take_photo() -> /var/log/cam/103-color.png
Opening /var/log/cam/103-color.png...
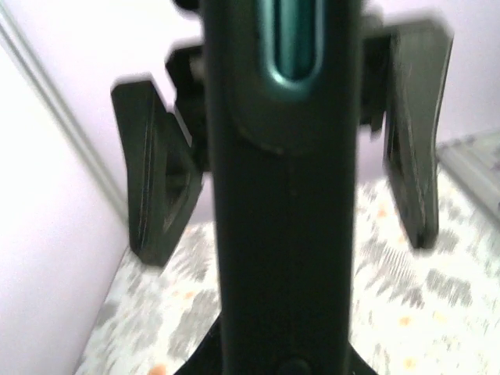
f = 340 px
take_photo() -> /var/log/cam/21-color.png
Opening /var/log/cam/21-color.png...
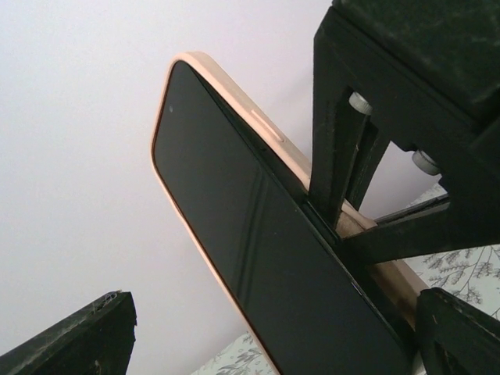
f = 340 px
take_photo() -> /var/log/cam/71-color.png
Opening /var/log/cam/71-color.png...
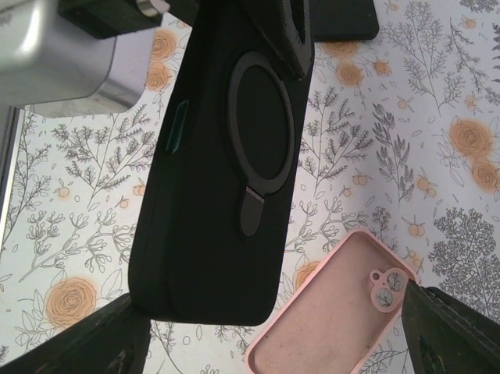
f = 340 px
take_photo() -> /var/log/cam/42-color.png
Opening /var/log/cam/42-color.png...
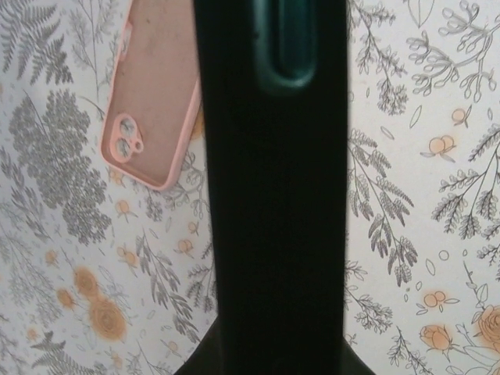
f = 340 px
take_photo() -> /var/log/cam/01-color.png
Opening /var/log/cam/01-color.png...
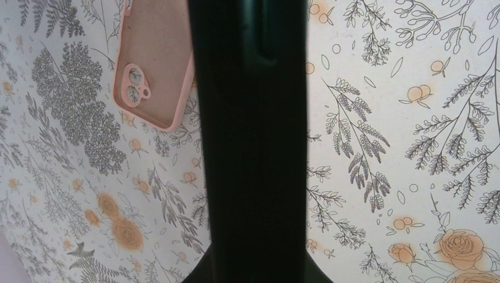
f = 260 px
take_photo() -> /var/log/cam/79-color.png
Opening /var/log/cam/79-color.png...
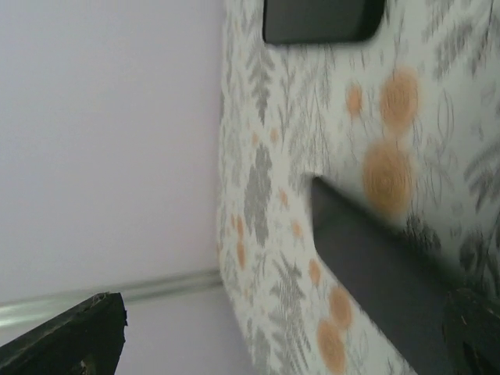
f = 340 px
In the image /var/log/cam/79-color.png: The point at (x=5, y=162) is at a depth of 0.49 m.
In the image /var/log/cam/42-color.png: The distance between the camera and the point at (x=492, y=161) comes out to 0.19 m.
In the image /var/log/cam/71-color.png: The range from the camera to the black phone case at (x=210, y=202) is 0.11 m.
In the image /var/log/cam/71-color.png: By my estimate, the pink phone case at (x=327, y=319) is 0.27 m from the camera.
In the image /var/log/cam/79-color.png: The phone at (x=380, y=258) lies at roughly 0.17 m from the camera.
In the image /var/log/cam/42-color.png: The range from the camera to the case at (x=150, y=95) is 0.27 m.
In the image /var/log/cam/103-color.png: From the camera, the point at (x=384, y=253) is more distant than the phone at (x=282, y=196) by 0.50 m.
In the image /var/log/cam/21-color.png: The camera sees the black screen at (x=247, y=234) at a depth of 0.14 m.
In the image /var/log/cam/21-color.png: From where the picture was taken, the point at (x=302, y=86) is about 0.35 m away.
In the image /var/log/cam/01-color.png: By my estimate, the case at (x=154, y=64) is 0.23 m from the camera.
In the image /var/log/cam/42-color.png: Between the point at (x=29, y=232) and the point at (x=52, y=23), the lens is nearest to the point at (x=52, y=23).
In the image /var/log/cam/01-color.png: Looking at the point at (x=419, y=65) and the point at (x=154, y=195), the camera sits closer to the point at (x=419, y=65).
